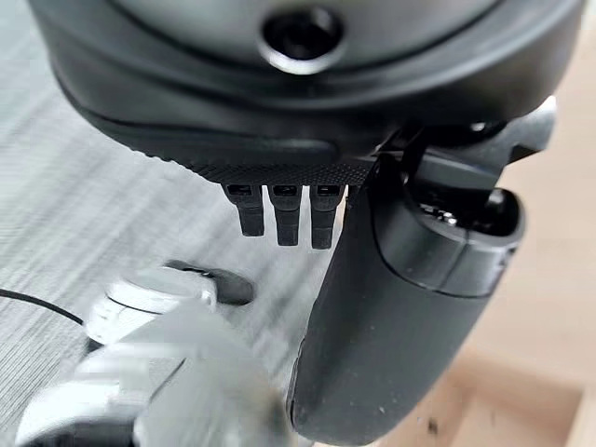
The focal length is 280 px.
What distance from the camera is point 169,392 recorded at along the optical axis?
14.4 cm

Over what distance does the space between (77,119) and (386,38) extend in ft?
2.182

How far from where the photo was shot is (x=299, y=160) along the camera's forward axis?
0.212 ft

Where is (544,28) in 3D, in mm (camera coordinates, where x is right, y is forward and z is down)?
(34, 41, -30)

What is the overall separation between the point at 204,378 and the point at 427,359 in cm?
13.9

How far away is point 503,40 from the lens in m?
0.041

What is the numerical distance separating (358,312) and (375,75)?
4.6 cm

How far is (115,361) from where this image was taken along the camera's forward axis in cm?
15.5

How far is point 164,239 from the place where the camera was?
56.5cm

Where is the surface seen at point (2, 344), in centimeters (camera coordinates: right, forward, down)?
(-52.7, 47.1, 18.7)

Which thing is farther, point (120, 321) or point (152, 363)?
point (120, 321)

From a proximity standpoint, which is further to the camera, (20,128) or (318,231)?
(20,128)

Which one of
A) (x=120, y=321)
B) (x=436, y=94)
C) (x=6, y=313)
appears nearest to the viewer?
(x=436, y=94)

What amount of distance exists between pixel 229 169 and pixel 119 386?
130mm

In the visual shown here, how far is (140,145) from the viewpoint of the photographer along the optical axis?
61mm

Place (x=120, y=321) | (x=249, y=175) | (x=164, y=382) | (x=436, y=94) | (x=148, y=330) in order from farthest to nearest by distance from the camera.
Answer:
(x=120, y=321) > (x=148, y=330) > (x=164, y=382) > (x=249, y=175) > (x=436, y=94)

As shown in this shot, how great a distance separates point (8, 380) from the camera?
0.474 metres

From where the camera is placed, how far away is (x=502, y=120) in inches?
2.10

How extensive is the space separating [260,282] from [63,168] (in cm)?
42.0

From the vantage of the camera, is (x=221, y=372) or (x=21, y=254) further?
(x=21, y=254)

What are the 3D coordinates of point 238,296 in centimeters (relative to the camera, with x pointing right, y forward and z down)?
(-14.4, 56.0, 12.3)

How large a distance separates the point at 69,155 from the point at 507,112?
66.8cm

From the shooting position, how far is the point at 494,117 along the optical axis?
5.2 centimetres
